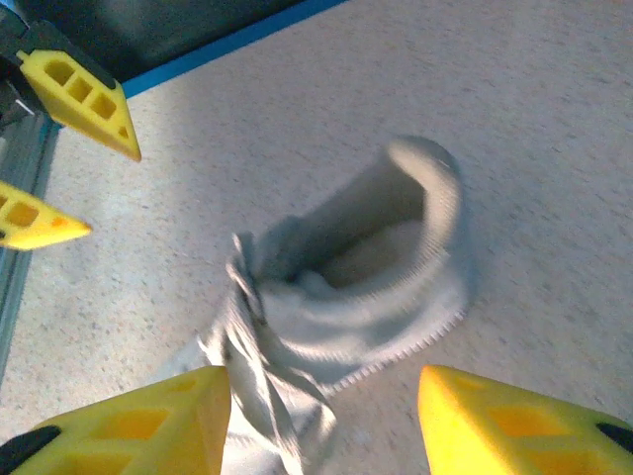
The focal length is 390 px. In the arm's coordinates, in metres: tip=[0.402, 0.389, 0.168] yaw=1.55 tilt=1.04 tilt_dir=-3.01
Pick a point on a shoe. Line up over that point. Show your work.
Shoe: pixel (330, 302)
Where the gripper would land: (391, 442)
Error right in the image ≈ -0.011 m
Error up in the image ≈ 0.047 m
Image right, in the arm's axes = (cos(yaw), sin(yaw)) = (cos(1.55), sin(1.55)) = (0.021, 1.000)
Image up, in the arm's axes = (-sin(yaw), cos(yaw)) = (-1.000, 0.021)
Move = error right × image right + error up × image up = -0.011 × (0.021, 1.000) + 0.047 × (-1.000, 0.021) = (-0.047, -0.010) m
Target = tip + move = (0.402, 0.389) + (-0.047, -0.010) = (0.355, 0.379) m
Distance to move = √((-0.047)² + (-0.010)²) = 0.048 m
Lined up before the move (within 0.02 m)? 0.048 ≥ 0.02, so no
